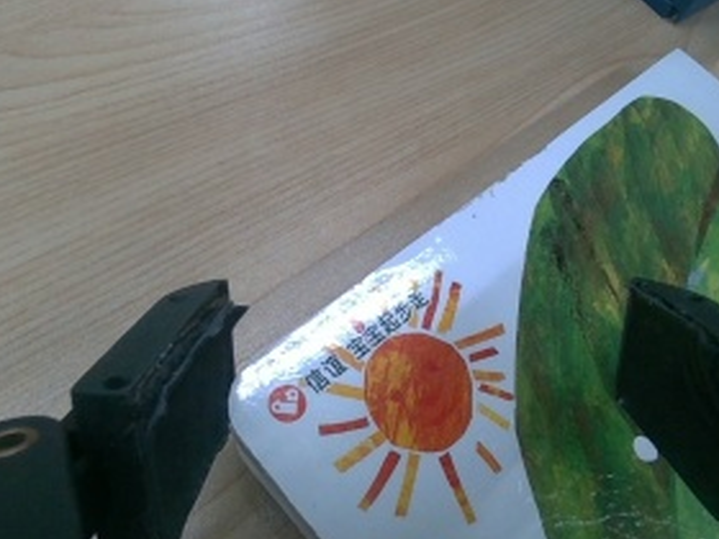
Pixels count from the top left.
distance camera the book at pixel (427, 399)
The camera depth at the book at pixel (427, 399) is 125 mm.
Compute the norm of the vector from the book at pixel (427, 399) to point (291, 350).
The real-world distance between the book at pixel (427, 399) and point (291, 350) is approximately 32 mm.
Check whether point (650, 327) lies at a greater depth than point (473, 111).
No
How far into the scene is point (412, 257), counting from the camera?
Point (412, 257) sits 139 mm from the camera.
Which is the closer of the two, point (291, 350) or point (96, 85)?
Of point (291, 350) and point (96, 85), the camera is closer to point (291, 350).
